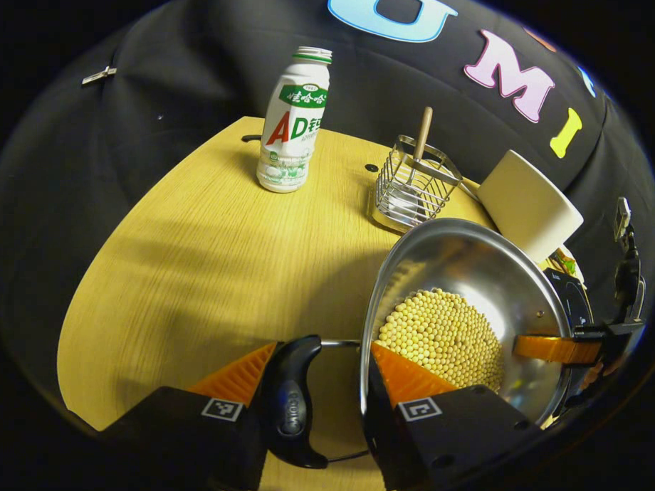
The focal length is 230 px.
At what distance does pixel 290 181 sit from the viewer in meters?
0.243

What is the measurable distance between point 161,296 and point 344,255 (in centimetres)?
16.8

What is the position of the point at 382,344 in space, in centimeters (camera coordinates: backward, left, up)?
(-16.2, -4.3, -8.7)

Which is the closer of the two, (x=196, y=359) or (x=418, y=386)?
(x=418, y=386)

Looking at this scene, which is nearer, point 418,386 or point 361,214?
point 418,386

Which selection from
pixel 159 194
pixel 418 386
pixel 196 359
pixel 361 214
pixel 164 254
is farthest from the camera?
pixel 361 214

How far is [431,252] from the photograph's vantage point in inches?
7.67

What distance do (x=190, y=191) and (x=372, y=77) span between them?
51.2 centimetres

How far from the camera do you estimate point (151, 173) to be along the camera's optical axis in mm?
447

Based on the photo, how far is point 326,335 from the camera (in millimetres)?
160

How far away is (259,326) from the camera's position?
0.150 metres

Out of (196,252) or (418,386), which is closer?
(418,386)

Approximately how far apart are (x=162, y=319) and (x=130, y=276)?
53 millimetres

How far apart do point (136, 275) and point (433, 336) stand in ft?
0.864

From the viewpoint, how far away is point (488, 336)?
19.6cm

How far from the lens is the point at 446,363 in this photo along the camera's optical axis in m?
0.163

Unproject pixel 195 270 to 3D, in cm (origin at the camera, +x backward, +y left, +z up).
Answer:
(-16.2, 10.5, -2.3)

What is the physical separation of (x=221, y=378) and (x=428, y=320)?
180mm

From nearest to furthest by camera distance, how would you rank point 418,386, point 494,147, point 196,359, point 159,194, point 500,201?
1. point 418,386
2. point 196,359
3. point 159,194
4. point 500,201
5. point 494,147

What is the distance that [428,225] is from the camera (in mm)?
176

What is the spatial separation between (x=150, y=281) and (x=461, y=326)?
29.0cm

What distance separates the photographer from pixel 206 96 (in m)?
0.382

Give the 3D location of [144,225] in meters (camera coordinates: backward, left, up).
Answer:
(-0.168, 0.175, 0.022)
